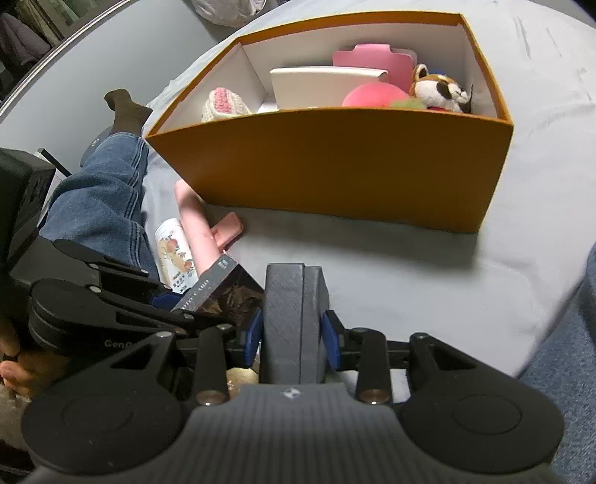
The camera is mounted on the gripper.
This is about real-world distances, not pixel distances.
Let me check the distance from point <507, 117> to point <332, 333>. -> Approximately 15.7 cm
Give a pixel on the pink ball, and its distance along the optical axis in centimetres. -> <373, 95>, 22.9 cm
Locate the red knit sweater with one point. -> I can't tell, because I don't see any red knit sweater.
